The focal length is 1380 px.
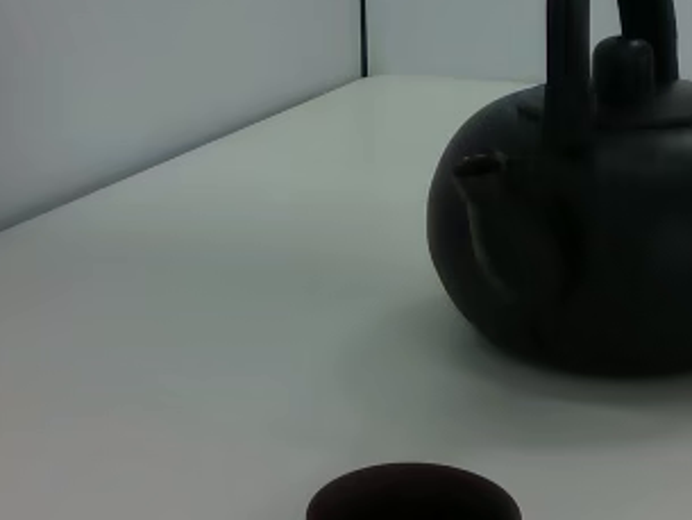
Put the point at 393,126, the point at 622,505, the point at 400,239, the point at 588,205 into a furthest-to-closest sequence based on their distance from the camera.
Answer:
the point at 393,126 > the point at 400,239 > the point at 588,205 > the point at 622,505

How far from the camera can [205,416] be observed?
461 mm

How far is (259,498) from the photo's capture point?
409 mm

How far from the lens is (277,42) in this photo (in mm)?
869

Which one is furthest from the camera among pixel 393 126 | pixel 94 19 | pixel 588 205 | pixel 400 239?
pixel 393 126

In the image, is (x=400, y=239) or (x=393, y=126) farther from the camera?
(x=393, y=126)

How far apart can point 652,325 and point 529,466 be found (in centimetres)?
6.6

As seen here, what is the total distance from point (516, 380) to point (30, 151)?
0.308 m

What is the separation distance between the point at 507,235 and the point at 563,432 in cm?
6.5

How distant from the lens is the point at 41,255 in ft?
2.049

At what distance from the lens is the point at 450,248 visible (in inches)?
18.99

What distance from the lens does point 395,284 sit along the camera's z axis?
22.62 inches

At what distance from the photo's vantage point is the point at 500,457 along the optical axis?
0.430 meters

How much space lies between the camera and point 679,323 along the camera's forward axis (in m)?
0.453

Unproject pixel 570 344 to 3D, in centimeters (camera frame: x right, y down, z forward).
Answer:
(7.4, 2.7, 46.4)

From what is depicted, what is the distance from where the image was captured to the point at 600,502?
0.403 m

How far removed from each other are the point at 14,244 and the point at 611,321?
309 mm

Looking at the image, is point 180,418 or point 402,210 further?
point 402,210

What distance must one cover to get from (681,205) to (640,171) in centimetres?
1.6

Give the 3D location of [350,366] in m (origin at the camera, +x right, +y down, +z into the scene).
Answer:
(0.002, 0.038, 0.496)

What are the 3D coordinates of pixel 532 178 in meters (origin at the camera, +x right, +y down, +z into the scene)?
(0.060, -0.026, 0.448)

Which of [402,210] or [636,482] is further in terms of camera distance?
[402,210]

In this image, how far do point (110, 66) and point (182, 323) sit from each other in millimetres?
230
